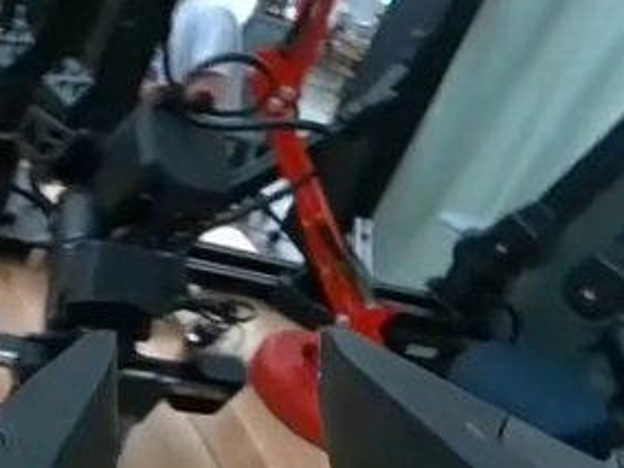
What distance separates pixel <80, 18> from the camera? In cm, please. 49.9
What distance separates pixel <539, 78> from the camera? In cm, please. 266.0
What distance separates pixel <271, 91> from the camera? In cm, please. 56.1
What distance separates pixel <62, 324> from the camera? In cm, please. 37.0
What distance separates pixel <179, 321> from the camera? In cm, please. 59.8
What distance separates pixel <132, 201> from the camera? In cm, please. 38.0
